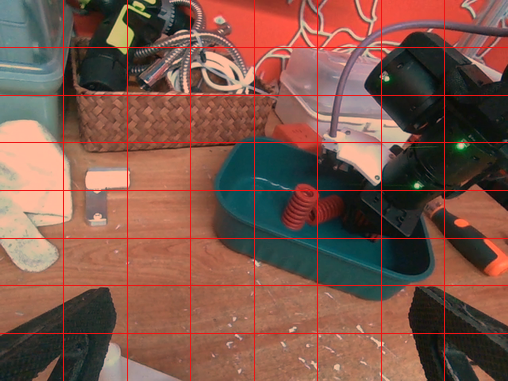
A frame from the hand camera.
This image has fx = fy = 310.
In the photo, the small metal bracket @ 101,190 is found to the left of the gripper.
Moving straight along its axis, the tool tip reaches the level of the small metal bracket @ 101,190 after 24 centimeters.
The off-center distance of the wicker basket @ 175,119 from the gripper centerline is 11 centimeters to the left.
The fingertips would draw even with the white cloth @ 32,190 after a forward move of 19 centimeters.
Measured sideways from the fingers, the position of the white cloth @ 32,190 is 22 centimeters to the left.
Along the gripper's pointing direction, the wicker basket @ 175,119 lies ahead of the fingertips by 33 centimeters.
